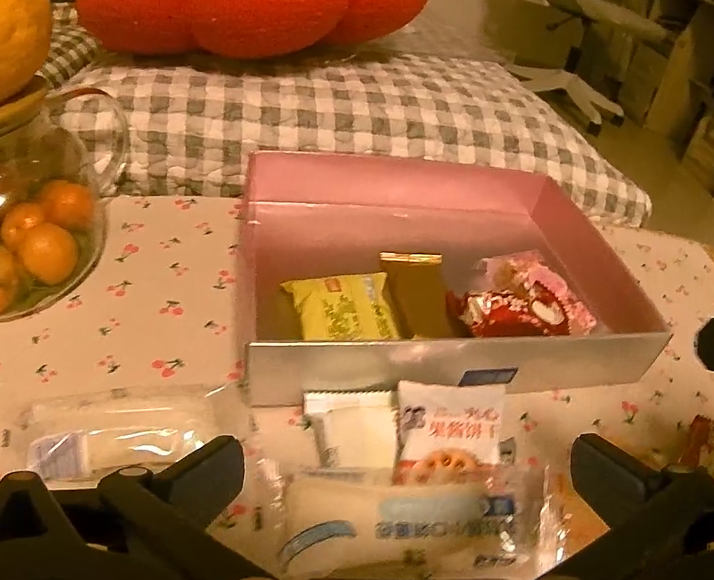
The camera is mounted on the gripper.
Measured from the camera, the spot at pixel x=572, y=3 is 1.484 m away.
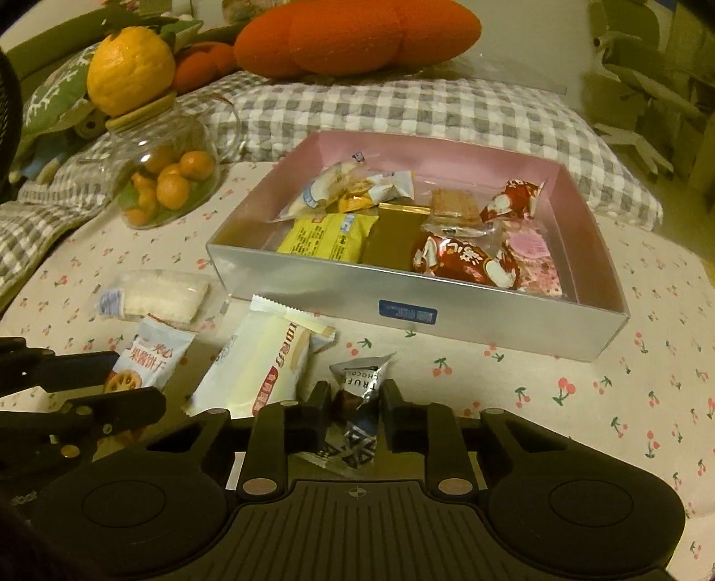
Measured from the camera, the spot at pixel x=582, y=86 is 1.336 m away.
